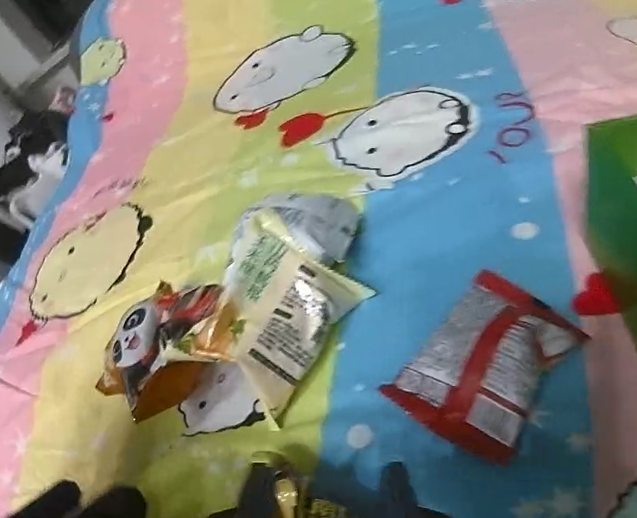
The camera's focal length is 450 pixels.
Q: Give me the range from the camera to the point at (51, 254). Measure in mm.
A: I'd say 409 mm.
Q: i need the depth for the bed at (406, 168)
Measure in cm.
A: Close to 28.1 cm.
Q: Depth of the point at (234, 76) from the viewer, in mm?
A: Maybe 492 mm.
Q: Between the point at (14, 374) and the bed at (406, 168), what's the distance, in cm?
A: ~34.8 cm
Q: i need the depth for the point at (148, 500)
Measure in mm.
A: Depth: 197 mm.
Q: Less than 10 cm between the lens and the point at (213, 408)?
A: No.
